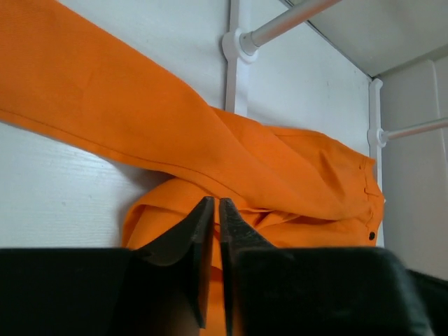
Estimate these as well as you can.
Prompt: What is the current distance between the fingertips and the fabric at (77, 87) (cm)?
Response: 21.0cm

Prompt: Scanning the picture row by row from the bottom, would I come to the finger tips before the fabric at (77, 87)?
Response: yes

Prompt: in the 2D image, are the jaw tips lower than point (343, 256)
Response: no

